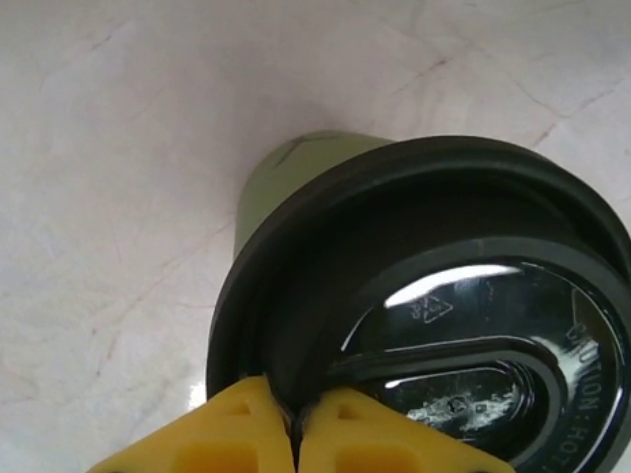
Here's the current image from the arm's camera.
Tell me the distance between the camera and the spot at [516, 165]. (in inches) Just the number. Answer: 3.5
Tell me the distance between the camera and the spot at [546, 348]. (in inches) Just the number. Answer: 3.7
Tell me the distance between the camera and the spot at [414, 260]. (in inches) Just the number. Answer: 3.1
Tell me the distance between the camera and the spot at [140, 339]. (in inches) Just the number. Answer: 8.5
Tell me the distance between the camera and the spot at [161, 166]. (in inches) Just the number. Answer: 7.8
